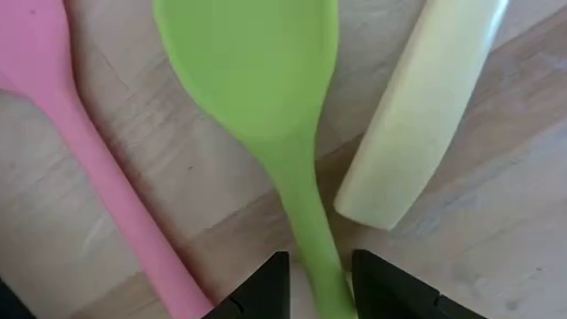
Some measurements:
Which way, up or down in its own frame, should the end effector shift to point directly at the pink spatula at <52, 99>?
Up

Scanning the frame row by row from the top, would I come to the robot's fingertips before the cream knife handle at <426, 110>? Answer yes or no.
No

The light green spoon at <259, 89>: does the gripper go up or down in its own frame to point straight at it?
Up

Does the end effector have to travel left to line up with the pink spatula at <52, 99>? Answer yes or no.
Yes

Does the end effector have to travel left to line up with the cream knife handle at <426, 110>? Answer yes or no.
No

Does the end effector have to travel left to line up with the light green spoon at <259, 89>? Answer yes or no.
Yes

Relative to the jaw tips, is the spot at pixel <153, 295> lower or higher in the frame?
Lower

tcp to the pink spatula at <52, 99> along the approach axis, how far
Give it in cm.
2.2 centimeters

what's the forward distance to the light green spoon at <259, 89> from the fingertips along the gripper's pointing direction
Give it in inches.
0.3 inches

